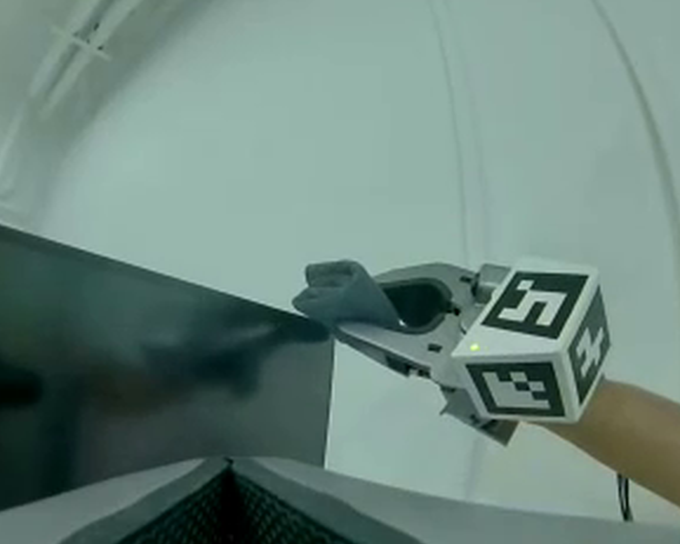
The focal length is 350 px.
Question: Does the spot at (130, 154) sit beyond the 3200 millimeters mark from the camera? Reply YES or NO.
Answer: NO

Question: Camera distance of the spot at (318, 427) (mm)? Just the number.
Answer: 326

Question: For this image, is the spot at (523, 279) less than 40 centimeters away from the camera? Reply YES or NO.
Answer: YES

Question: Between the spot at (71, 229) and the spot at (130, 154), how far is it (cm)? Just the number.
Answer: 68.6

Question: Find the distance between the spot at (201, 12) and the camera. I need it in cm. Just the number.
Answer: 153.6

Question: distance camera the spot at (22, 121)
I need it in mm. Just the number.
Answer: 1874

